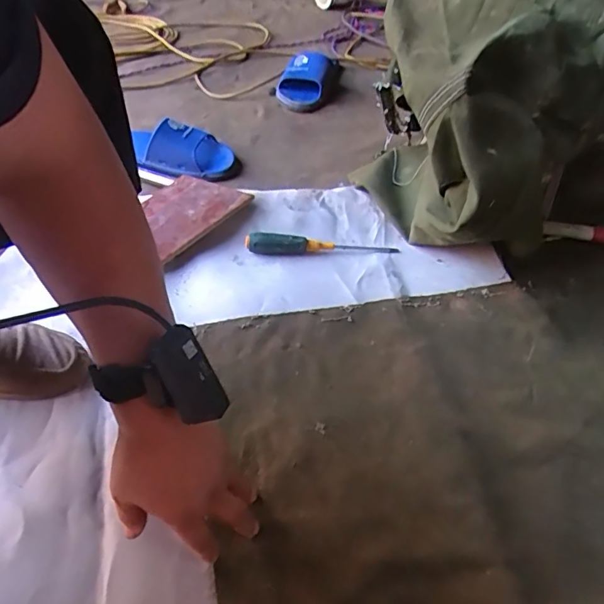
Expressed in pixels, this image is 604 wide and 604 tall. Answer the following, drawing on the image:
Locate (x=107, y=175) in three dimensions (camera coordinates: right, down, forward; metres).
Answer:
(-0.133, -0.087, 0.338)

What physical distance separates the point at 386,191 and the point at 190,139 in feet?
1.190

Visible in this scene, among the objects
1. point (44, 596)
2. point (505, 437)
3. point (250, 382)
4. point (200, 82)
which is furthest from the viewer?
point (200, 82)

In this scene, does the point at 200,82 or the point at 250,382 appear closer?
the point at 250,382

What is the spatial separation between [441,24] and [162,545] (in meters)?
0.669

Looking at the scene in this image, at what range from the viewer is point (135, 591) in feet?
1.468

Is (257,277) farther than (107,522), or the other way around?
(257,277)

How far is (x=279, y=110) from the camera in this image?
3.421ft

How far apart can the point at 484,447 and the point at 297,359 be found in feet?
0.764

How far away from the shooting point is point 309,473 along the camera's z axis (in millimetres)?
512

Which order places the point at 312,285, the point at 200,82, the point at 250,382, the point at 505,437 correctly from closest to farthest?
1. the point at 505,437
2. the point at 250,382
3. the point at 312,285
4. the point at 200,82

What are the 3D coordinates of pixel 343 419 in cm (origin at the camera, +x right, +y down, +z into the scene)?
(4.7, 13.3, 55.5)

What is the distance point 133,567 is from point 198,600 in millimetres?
71

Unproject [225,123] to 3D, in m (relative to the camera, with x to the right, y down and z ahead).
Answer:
(-0.153, -0.356, 0.980)

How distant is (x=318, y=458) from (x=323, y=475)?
0.066 feet

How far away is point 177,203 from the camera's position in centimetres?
77.8

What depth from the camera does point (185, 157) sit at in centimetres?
85.9

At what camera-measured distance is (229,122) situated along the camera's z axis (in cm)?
98.0

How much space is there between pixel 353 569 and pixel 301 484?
3.60 inches

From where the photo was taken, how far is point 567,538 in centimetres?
47.0

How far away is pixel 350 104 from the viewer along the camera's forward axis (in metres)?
1.036

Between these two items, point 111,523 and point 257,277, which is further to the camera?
point 257,277

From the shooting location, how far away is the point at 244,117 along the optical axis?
1012mm
